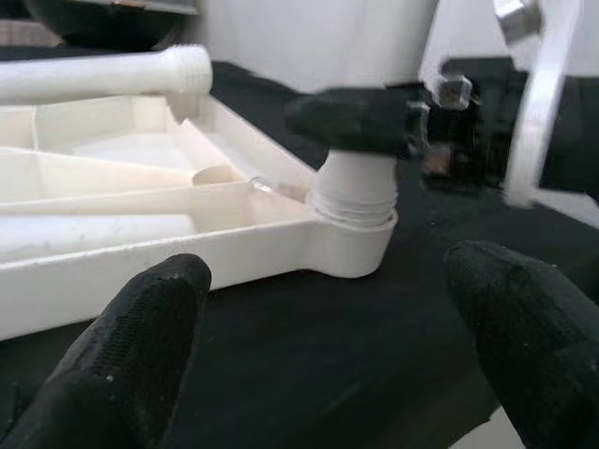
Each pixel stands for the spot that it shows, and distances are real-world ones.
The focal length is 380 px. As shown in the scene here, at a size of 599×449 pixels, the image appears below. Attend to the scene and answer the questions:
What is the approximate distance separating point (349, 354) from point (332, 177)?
3.67 inches

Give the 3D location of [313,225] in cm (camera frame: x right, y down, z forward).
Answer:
(0.5, 0.1, 21.3)

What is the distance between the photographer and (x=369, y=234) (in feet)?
0.71

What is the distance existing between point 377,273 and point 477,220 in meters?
0.15

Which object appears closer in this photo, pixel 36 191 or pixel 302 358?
pixel 302 358

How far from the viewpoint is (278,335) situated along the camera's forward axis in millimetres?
194

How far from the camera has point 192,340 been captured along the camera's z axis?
8.5cm

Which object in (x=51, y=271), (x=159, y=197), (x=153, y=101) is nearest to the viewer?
(x=51, y=271)

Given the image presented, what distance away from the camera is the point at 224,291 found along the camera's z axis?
212mm

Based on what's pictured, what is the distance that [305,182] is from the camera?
11.29 inches

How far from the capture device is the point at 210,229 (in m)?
0.24

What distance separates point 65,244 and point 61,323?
3.7cm

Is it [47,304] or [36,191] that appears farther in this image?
[36,191]

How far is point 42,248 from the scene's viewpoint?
0.593 feet

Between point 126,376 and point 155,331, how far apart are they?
1.0 cm

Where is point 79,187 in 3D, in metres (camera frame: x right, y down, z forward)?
(-0.142, -0.023, 0.241)

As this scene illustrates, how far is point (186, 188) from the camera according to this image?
224 mm

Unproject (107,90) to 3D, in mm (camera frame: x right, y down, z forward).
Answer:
(-203, -138, 394)

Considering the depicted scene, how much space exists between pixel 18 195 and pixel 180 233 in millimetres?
113

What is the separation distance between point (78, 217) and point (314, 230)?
12.5 centimetres

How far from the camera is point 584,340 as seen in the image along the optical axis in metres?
0.06

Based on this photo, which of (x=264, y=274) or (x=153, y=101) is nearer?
(x=264, y=274)

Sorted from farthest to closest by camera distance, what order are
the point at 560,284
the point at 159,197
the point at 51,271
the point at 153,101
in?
the point at 153,101
the point at 159,197
the point at 51,271
the point at 560,284
